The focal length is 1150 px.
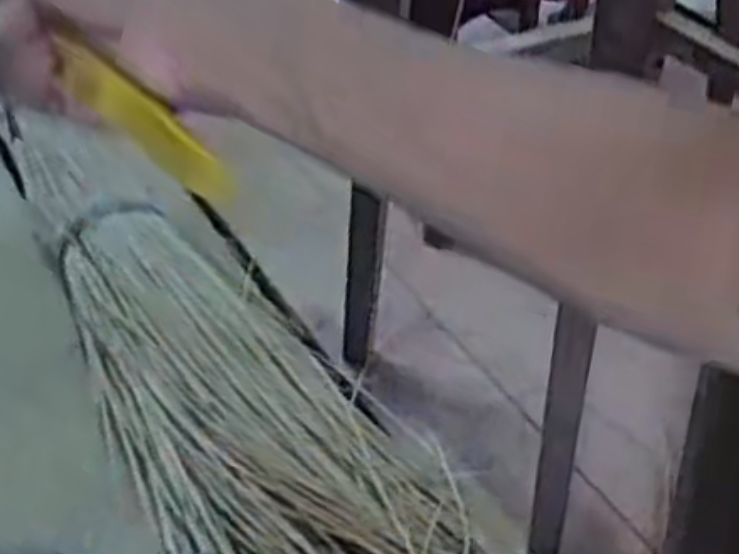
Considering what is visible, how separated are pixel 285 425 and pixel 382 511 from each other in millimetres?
153

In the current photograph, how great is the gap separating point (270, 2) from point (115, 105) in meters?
0.072

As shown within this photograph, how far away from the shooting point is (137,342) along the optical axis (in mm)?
1324

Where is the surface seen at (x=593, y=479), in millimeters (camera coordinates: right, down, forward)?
(240, 216, 1205)

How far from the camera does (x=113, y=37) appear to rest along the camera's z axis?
1.496 ft

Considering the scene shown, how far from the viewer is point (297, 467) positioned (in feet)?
3.721

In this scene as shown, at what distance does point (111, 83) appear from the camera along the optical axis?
452mm

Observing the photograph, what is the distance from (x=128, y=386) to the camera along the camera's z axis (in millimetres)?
1305

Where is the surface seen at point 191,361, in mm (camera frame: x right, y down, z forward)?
(-191, 94, 1295)

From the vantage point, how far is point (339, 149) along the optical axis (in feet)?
1.424

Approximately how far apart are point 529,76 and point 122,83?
0.150 meters

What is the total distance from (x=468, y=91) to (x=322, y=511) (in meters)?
0.734

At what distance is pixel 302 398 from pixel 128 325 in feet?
0.750

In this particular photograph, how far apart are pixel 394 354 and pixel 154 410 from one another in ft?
0.902

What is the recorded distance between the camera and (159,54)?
0.455 meters

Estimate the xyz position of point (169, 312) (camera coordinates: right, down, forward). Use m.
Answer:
(-0.221, 0.043, 1.349)

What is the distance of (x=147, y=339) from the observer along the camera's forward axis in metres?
1.324

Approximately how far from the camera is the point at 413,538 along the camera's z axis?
104.6 cm
